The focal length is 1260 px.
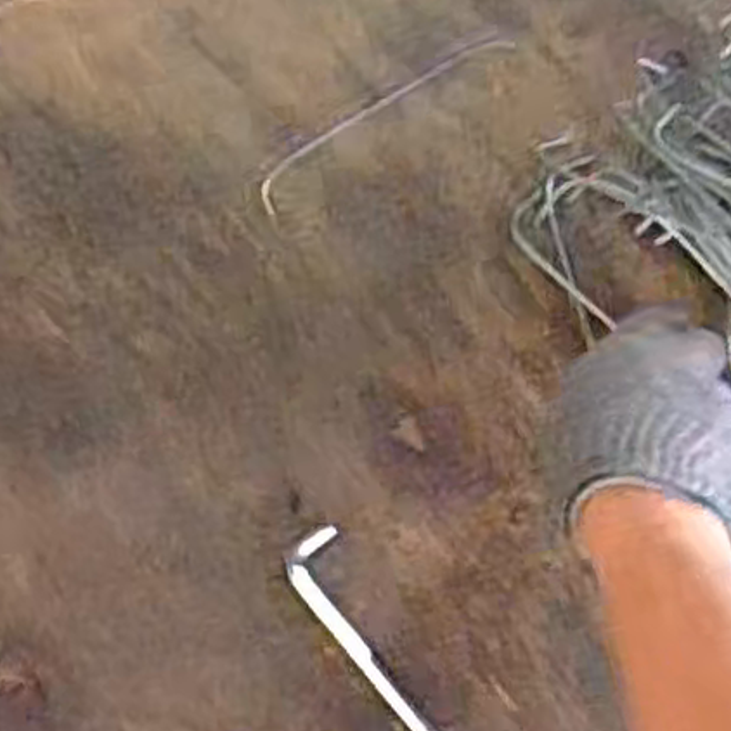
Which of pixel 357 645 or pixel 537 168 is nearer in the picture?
pixel 357 645

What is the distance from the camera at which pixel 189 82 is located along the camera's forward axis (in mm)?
766

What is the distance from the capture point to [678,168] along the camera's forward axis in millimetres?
692

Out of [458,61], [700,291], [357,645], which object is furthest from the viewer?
[458,61]

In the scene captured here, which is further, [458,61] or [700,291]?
[458,61]

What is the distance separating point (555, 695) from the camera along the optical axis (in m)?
0.586

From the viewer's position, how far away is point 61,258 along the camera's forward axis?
705 millimetres

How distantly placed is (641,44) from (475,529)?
333 mm

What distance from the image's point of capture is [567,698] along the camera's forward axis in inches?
23.00

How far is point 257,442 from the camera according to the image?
2.153ft

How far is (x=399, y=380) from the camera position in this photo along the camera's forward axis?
672 mm

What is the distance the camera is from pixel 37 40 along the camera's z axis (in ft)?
2.556

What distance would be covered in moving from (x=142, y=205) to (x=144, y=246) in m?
0.028

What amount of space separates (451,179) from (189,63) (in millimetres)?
177

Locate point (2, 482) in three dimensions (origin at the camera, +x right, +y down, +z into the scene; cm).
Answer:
(-18.5, 6.0, 63.8)

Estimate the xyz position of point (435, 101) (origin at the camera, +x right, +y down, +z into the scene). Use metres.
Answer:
(0.042, -0.158, 0.767)

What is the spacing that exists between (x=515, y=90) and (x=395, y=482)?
0.867 feet

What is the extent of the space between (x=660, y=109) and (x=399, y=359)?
0.681 feet

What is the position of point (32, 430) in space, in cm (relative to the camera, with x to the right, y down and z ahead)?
(-17.4, 3.4, 65.4)

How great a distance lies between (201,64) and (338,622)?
0.359 metres

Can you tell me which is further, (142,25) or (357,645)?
(142,25)

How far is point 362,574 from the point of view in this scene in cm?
62.4

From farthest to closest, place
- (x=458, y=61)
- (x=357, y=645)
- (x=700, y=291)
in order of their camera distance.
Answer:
(x=458, y=61) > (x=700, y=291) > (x=357, y=645)
